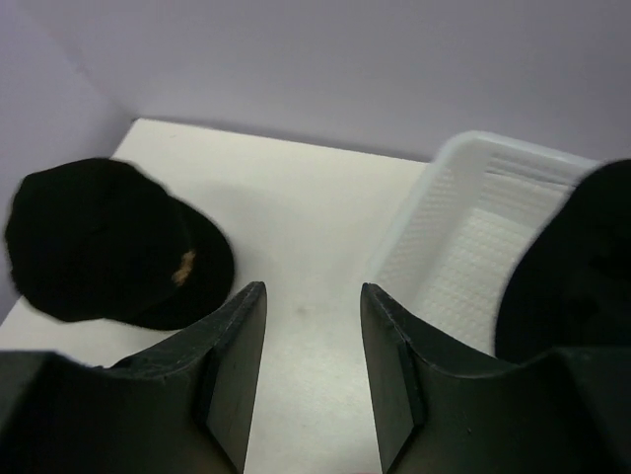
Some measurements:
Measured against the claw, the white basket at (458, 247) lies right.
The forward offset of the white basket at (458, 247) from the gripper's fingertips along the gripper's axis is 22.0 cm.
